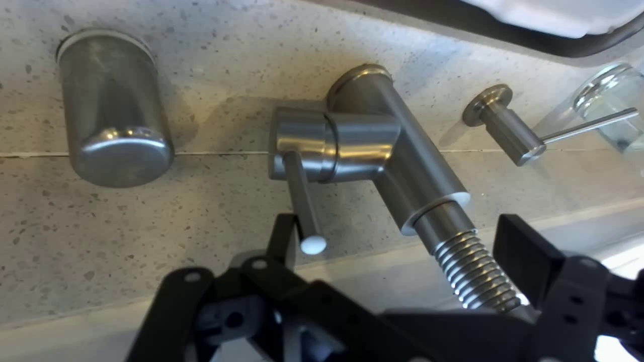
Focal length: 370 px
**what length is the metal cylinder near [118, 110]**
3.0 inches or so.

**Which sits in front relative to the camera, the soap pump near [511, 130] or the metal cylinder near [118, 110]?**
The metal cylinder sits closer.

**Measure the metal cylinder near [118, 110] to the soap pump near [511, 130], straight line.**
The distance is about 12.6 inches.

